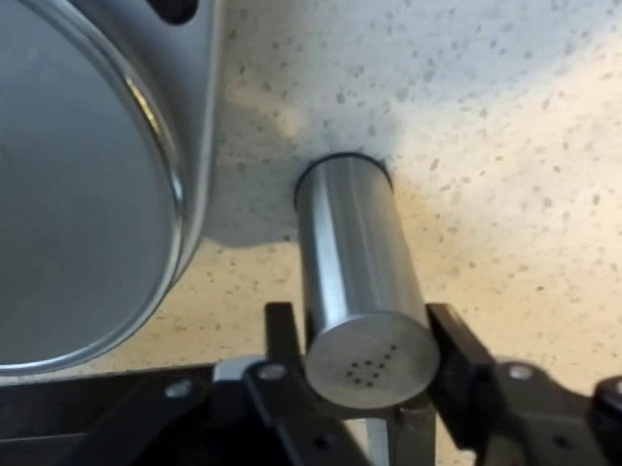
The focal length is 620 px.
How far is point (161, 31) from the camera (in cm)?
16.3
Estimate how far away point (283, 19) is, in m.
0.183
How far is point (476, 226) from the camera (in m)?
0.224
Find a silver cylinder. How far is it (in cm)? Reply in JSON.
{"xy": [373, 351], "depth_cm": 15.4}
